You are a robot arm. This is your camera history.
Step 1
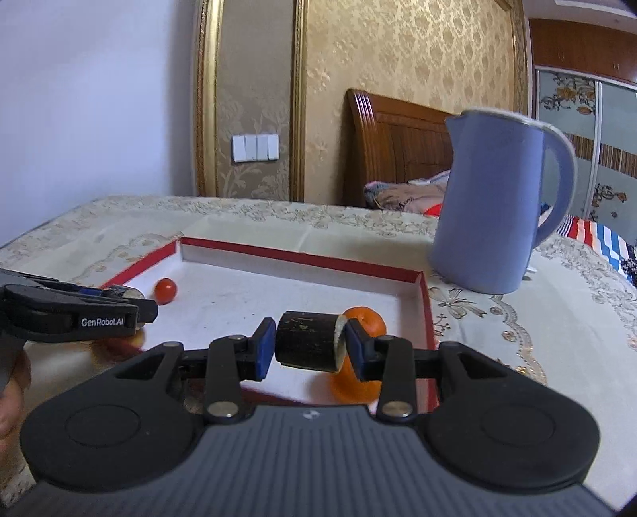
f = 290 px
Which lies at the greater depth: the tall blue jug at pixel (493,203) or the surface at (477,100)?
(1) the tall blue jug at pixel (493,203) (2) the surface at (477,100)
2
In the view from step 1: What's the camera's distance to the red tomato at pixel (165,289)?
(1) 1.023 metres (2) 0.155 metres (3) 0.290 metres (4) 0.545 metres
3
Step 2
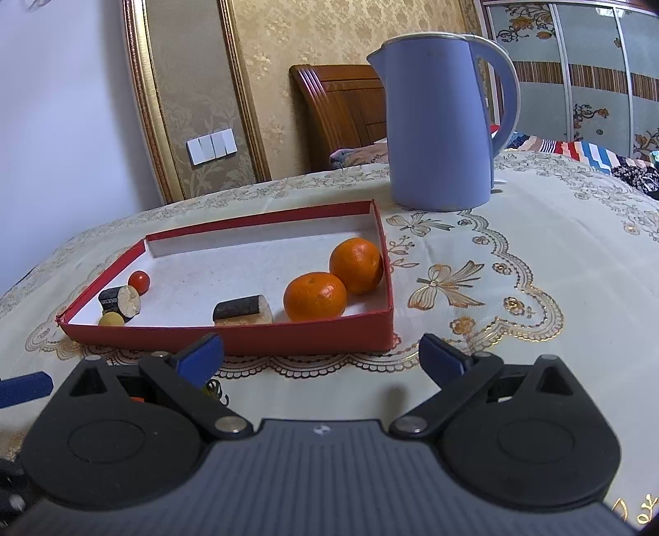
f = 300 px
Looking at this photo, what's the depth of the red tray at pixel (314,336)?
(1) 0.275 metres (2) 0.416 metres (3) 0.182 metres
3
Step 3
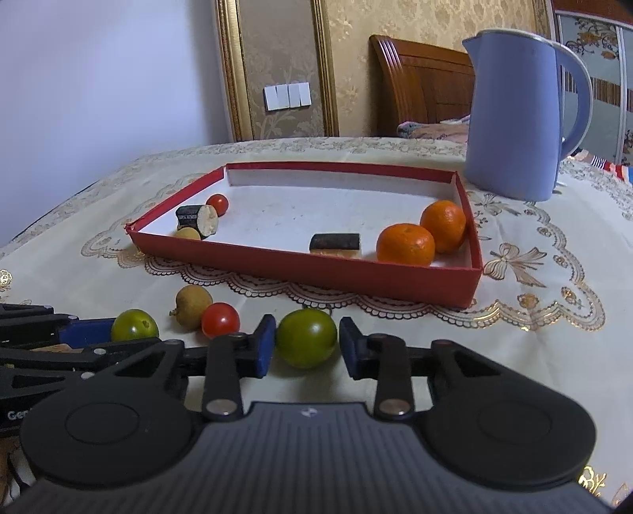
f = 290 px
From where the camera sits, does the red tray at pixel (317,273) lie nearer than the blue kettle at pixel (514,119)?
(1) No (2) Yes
2
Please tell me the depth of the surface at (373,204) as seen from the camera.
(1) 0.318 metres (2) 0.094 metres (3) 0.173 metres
1
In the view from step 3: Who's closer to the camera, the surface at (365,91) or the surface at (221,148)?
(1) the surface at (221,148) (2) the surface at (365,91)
1
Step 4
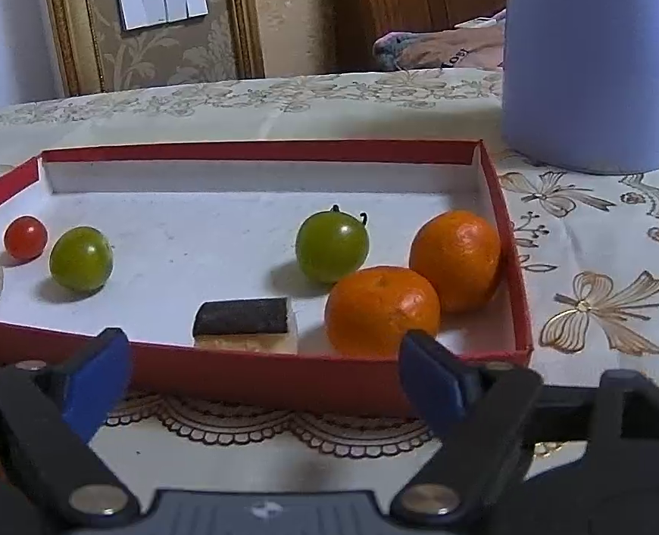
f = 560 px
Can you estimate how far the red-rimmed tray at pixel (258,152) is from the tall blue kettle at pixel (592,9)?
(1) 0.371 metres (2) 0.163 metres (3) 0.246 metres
3
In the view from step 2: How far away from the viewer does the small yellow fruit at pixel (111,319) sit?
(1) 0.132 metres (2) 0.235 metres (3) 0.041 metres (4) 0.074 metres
2
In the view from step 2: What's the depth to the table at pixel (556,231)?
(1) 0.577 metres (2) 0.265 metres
2
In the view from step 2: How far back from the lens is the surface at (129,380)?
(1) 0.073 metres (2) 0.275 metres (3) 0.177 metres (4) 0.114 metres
1
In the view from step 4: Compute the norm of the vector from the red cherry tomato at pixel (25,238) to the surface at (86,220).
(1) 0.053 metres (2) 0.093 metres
1
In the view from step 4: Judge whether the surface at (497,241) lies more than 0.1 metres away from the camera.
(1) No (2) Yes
2
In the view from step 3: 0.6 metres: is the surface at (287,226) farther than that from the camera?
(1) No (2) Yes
1
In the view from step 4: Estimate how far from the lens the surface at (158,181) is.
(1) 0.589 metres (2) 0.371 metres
2
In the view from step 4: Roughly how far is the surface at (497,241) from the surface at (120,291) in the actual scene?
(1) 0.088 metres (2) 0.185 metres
2
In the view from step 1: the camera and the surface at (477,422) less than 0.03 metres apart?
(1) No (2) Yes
1
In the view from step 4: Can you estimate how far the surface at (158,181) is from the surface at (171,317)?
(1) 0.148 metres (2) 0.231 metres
1
